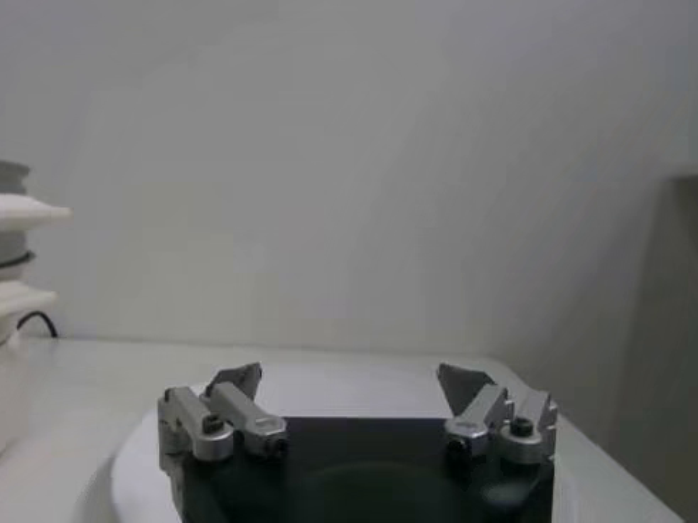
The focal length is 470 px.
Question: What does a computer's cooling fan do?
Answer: It moves air over hot parts such as the processor so that they don't overheat.

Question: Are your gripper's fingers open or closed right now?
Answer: Open, spread apart

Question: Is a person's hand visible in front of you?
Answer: No, there's no hand in view.

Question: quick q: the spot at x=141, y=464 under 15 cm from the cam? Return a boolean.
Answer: False

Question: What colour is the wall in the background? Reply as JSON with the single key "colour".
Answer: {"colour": "grey"}

